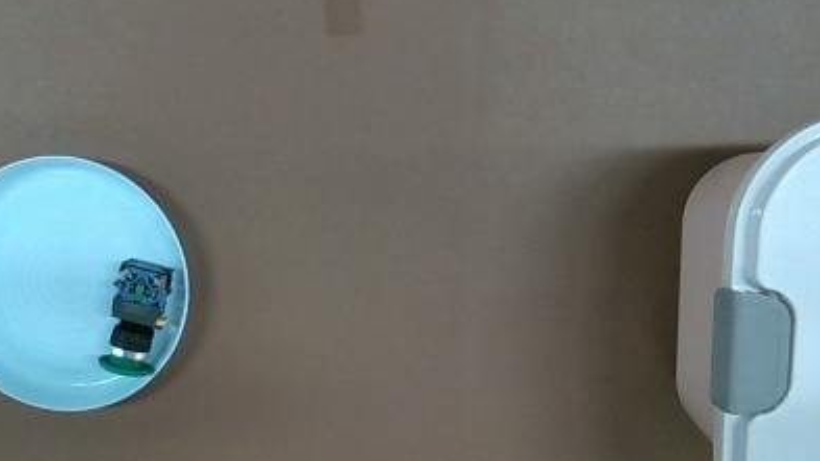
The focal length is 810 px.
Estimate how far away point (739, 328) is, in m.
0.407
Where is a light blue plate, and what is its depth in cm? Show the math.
Position in the image: (34, 243)
Edge pixels: (61, 157), (61, 409)
Size in the image = 409 - 157 = 252 px
Real size ≈ 18.3 cm
Distance from the camera = focal length * real size / size in the image = 810 * 18.3 / 252 = 58.8 cm
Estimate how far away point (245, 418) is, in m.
0.595
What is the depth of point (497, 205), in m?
0.559
